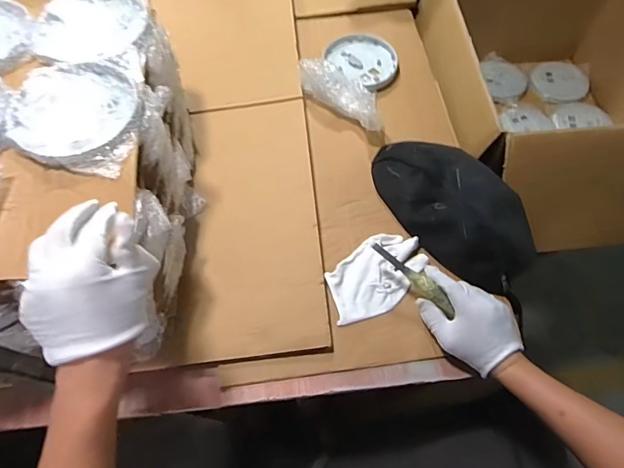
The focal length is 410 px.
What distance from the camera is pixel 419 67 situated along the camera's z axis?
2.520 ft

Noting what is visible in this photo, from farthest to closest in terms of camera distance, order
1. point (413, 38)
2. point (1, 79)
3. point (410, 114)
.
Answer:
point (413, 38), point (410, 114), point (1, 79)

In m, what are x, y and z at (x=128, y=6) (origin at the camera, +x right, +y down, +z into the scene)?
(-0.241, -0.298, 0.552)

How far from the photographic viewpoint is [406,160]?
2.015 feet

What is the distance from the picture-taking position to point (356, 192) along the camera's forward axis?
65.1 centimetres

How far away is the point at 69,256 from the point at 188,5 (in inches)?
25.76

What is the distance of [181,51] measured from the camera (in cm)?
77.8

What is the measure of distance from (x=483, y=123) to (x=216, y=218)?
442 mm

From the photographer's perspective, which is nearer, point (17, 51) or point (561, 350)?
point (17, 51)

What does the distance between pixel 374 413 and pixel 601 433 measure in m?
0.321

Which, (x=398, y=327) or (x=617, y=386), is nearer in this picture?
(x=398, y=327)

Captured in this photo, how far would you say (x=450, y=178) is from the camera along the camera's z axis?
0.586 metres

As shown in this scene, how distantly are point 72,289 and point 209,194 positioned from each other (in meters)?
0.333

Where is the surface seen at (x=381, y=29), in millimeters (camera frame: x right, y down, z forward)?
(139, -405, 814)

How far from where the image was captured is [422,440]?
24.40 inches

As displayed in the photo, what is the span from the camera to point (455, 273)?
0.574m

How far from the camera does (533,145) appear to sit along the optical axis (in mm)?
600

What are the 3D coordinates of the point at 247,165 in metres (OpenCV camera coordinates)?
(-0.101, -0.107, 0.656)

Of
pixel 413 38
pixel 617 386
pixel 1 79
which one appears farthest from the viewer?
pixel 617 386

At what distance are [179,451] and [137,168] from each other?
0.930 meters

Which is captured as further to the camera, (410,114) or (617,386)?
(617,386)

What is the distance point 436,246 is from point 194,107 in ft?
1.557

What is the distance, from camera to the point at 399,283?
57.7cm
